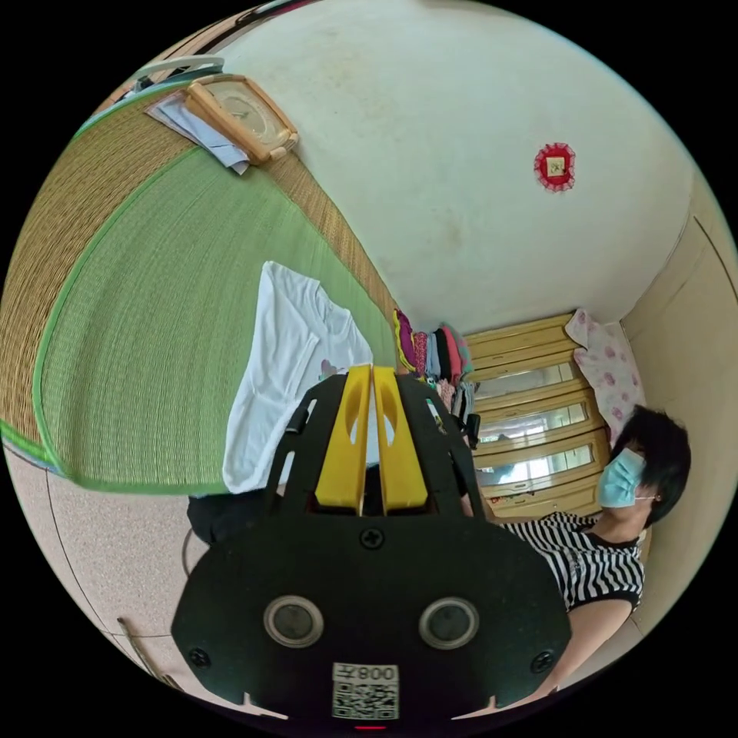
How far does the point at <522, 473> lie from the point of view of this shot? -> Looks like 187.9 cm.
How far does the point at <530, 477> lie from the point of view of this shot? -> Looks like 182.7 cm.
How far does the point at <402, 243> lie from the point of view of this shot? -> Looks like 131.3 cm.
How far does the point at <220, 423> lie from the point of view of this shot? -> Looks like 35.6 cm.
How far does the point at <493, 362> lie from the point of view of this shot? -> Looks like 230.0 cm.
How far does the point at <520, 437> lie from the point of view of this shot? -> Looks like 201.0 cm.
